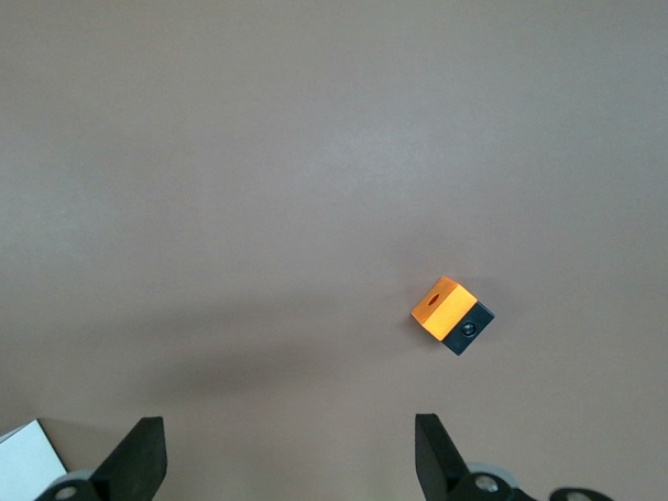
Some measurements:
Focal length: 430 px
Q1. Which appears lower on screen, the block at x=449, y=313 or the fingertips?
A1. The fingertips are lower in the image.

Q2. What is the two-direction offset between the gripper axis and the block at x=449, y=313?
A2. The gripper should go 18.1 cm right and 4.4 cm down.

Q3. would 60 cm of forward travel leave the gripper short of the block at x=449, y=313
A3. No

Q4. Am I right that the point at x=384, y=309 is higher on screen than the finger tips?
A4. Yes.

